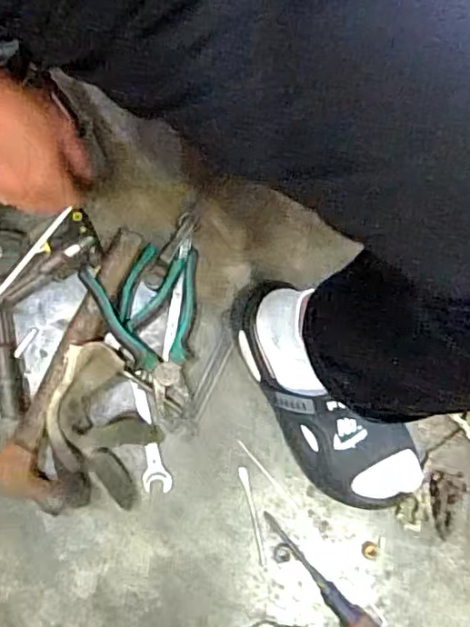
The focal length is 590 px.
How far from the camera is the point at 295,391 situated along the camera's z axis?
61.2cm

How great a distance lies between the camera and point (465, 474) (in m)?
0.667

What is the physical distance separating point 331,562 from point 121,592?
0.758ft

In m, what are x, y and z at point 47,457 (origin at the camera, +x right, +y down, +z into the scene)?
(-0.211, 0.162, 0.672)

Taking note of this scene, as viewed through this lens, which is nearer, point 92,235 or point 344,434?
point 344,434

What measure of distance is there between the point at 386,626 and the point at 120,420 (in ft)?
1.206

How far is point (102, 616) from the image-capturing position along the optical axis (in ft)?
2.103

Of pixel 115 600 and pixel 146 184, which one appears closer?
pixel 115 600

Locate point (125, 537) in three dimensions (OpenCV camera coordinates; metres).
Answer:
(-0.119, 0.246, 0.653)

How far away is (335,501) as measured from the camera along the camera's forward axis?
66.5 cm

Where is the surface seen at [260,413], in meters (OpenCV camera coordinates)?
(0.029, 0.115, 0.683)

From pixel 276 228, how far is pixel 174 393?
233mm

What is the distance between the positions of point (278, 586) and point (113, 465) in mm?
225

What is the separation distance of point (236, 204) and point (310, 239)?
9.9cm

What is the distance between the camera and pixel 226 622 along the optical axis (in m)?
0.641

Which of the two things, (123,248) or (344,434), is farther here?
(123,248)

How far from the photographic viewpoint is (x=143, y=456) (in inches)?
26.32

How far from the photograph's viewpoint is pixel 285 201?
0.721 meters

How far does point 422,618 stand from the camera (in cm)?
64.5

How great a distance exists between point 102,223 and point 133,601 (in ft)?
1.406

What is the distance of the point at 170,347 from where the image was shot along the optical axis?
0.684 metres
